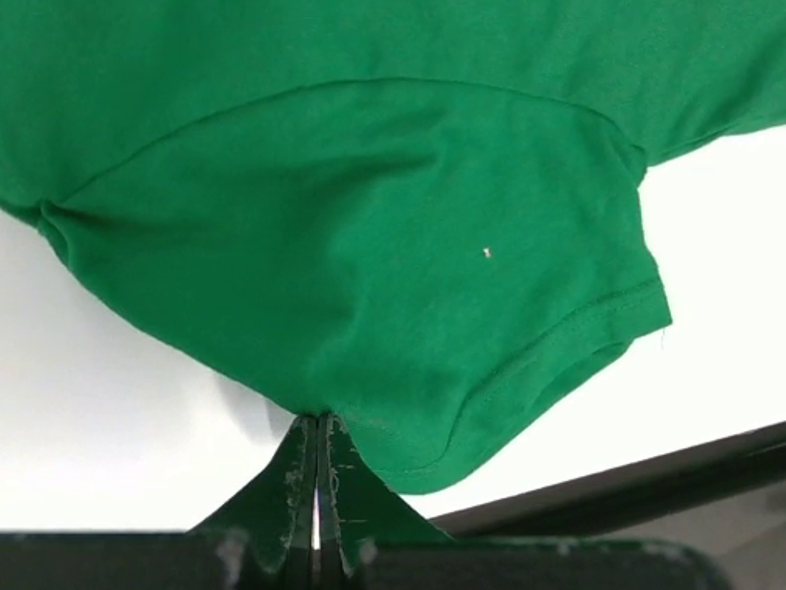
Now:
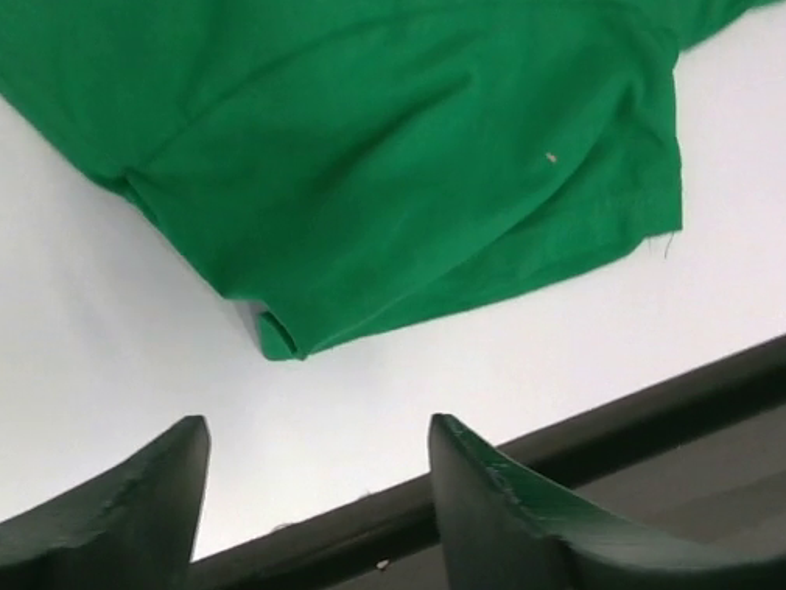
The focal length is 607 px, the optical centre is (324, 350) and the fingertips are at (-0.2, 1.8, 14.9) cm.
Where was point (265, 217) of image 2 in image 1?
[196, 270]
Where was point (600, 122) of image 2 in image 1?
[565, 229]
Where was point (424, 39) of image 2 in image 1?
[396, 108]
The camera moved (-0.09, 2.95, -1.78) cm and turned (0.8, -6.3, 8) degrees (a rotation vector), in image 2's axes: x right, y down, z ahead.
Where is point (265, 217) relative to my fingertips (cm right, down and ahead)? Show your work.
Same point in image 1: (196, 270)
Lens distortion: small
With the camera's turn undone = (196, 270) rotated by (-0.8, 6.3, -8) degrees = (255, 294)
Disparity in y = 294 - 217 = 77 px
Pixels from centre = 294 - 350 = -56 px
Depth = (focal length × move down - pixels from centre × move ahead) / disparity = (607 × 2.95 - (-56) × (-1.78)) / 77 = (1790.65 - 99.68) / 77 = 1690.97 / 77 = 22.0 cm
Right of the camera = (x - centre x) × depth / focal length = (265 - 324) × 22.0 / 607 = -2.1 cm
Down from the camera = (y - centre y) × depth / focal length = (217 - 350) × 22.0 / 607 = -4.8 cm
Offset = (right, down, depth) - fingertips = (-2.1, -4.8, 22.0) - (-0.2, 1.8, 14.9) = (-1.9, -6.6, 7.1) cm
Would closing now pinch that exact spot? no
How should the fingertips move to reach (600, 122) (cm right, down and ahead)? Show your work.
Same point in image 1: (565, 229)
Lens distortion: small
With the camera's turn undone = (565, 229) rotated by (-0.8, 6.3, -8) degrees = (625, 193)
Disparity in y = 193 - 122 = 71 px
Pixels from centre = 193 - 350 = -157 px
Depth = (focal length × move down - pixels from centre × move ahead) / disparity = (607 × 2.95 - (-157) × (-1.78)) / 71 = (1790.65 - 279.46) / 71 = 1511.19 / 71 = 21.3 cm
Right of the camera = (x - centre x) × depth / focal length = (600 - 324) × 21.3 / 607 = 9.7 cm
Down from the camera = (y - centre y) × depth / focal length = (122 - 350) × 21.3 / 607 = -8.0 cm
Offset = (right, down, depth) - fingertips = (9.7, -8.0, 21.3) - (-0.2, 1.8, 14.9) = (9.9, -9.8, 6.4) cm
Would closing now pinch that exact spot? no
